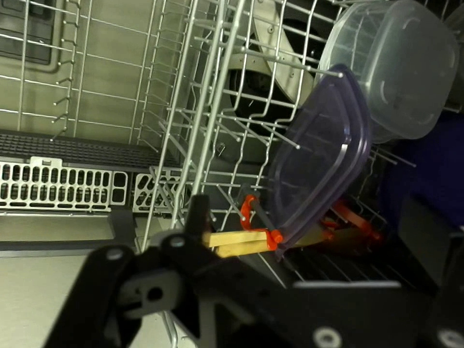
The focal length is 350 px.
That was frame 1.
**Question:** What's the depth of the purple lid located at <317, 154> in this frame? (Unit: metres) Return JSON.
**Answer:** {"estimate_m": 0.363}

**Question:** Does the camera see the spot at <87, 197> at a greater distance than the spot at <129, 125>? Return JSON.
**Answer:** {"estimate": false}

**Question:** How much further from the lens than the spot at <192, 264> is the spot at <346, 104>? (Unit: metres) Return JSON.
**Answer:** {"estimate_m": 0.238}

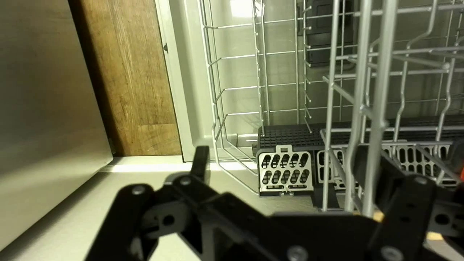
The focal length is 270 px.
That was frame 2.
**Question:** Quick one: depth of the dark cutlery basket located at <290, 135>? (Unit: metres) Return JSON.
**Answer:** {"estimate_m": 0.514}

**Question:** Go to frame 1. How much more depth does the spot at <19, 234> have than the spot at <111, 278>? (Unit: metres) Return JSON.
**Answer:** {"estimate_m": 0.441}

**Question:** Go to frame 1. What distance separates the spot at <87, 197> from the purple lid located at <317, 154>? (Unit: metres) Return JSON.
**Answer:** {"estimate_m": 0.430}

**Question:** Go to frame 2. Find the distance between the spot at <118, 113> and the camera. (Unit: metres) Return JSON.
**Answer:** {"estimate_m": 0.886}

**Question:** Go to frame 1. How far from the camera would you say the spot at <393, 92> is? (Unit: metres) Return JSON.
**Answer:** {"estimate_m": 0.395}

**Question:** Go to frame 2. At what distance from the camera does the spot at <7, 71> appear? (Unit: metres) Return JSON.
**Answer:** {"estimate_m": 0.543}

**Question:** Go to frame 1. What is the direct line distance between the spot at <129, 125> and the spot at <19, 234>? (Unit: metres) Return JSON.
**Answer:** {"estimate_m": 0.313}

